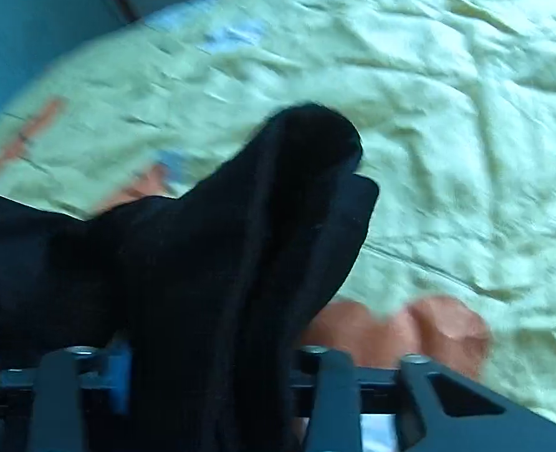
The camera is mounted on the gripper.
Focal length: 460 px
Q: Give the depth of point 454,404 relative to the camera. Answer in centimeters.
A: 8.0 cm
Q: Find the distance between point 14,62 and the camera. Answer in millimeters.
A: 1024 mm
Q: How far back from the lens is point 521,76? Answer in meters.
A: 0.222 m
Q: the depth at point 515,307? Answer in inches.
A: 5.7 in
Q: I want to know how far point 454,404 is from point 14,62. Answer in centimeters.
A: 127.0 cm
